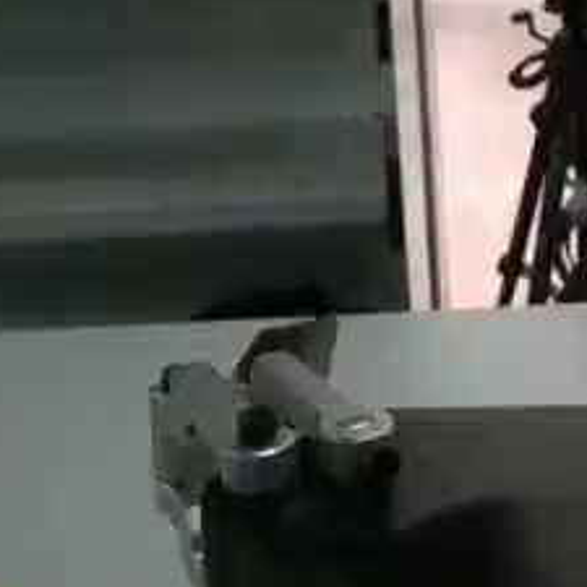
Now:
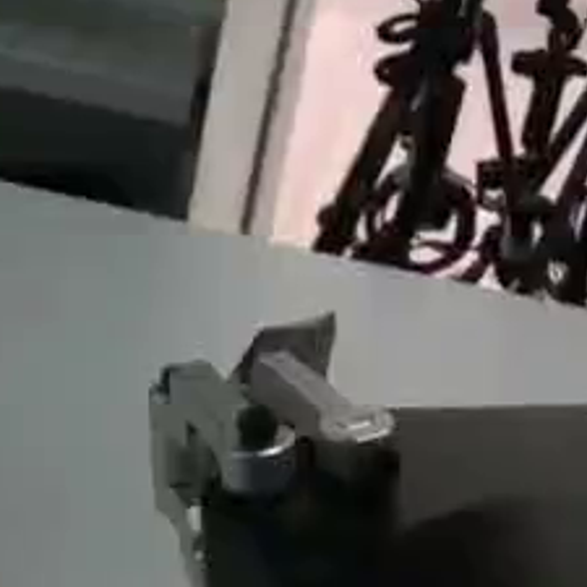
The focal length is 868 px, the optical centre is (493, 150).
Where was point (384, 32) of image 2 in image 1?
[516, 79]
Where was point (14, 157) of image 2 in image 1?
[219, 289]
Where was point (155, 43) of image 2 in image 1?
[322, 151]
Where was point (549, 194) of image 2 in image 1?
out of view
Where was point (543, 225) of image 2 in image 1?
out of view
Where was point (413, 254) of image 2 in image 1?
out of view
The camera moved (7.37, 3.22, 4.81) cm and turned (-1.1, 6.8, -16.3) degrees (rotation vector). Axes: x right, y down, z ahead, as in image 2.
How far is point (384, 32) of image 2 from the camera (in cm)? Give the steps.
Same point in image 1: (516, 79)
Lens distortion: small
Without the rotation = (516, 79) rotated by (1.1, -6.8, 16.3) degrees = (436, 57)
Disparity in x = 436 − 384 = 52 px
Pixels from centre = 436 − 493 = -57 px
Depth = (focal length × move right − pixels from centre × move ahead) / disparity = (868 × 7.37 − (-57) × 4.81) / 52 = (6397.16 − (-274.17)) / 52 = 6671.33 / 52 = 128.3 cm
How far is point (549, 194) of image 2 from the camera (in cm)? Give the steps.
Same point in image 1: out of view, so can't triangulate
Estimated depth ≈ 119.4 cm
